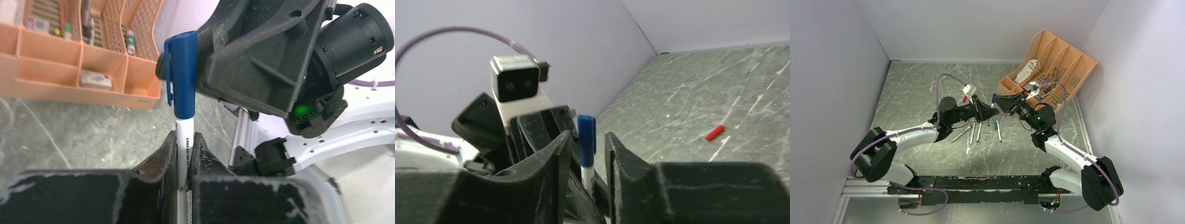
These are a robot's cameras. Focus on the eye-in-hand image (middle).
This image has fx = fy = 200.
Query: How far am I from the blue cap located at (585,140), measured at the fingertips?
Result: 3mm in a straight line.
